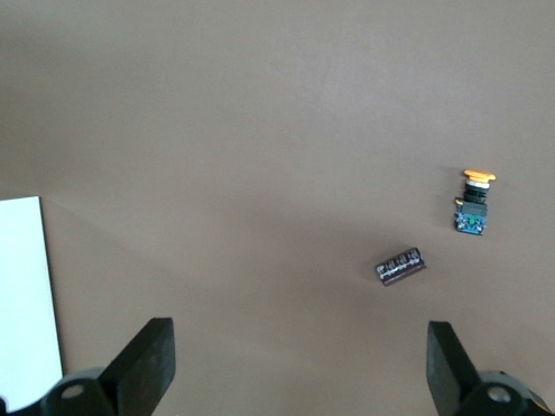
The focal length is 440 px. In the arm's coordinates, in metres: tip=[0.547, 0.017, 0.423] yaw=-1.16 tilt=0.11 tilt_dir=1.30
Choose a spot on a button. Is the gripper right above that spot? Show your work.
Button: pixel (474, 203)
Where the gripper would land: (350, 203)
Offset right in the picture ≈ 0.160 m
Offset up in the picture ≈ 0.004 m
Picture right, in the arm's axes = (cos(yaw), sin(yaw)) = (cos(-1.16), sin(-1.16)) = (0.399, -0.917)
Picture up, in the arm's axes = (-sin(yaw), cos(yaw)) = (0.917, 0.399)
Move = offset right · picture right + offset up · picture up = 0.160 · (0.399, -0.917) + 0.004 · (0.917, 0.399) = (0.068, -0.145) m
New position = tip + move = (0.547, 0.017) + (0.068, -0.145) = (0.615, -0.128) m
Length of the move = √(0.068² + (-0.145)²) = 0.160 m
Lined up (within 0.02 m)? 0.160 ≥ 0.02, so no
